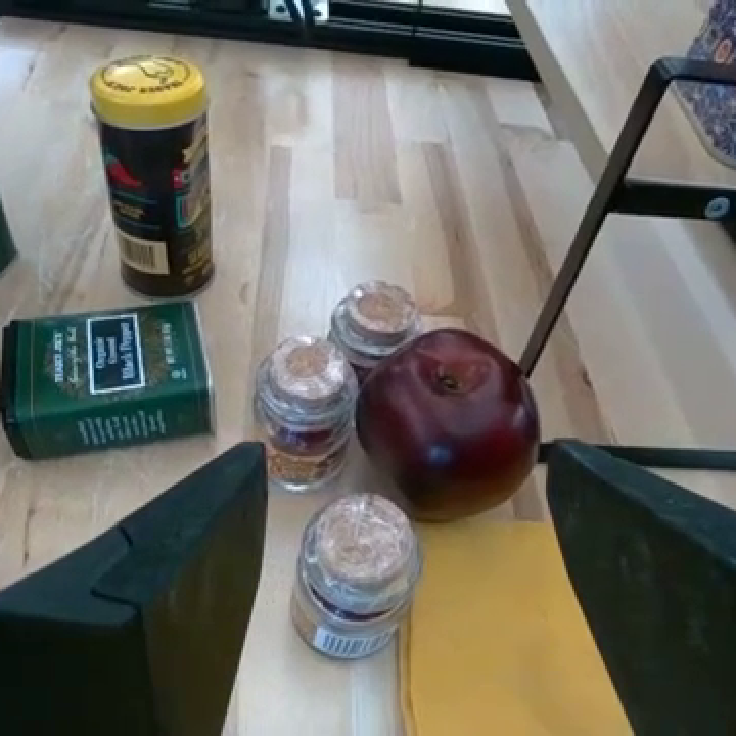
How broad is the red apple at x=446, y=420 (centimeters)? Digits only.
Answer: 6.2
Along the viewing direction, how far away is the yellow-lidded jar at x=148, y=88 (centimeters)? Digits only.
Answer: 27.2
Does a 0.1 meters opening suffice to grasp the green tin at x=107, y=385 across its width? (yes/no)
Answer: Yes
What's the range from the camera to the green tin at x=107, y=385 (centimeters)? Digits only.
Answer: 26.5
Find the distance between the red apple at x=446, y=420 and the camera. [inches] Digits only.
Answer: 9.0
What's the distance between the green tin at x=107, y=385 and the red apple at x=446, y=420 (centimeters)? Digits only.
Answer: 13.6
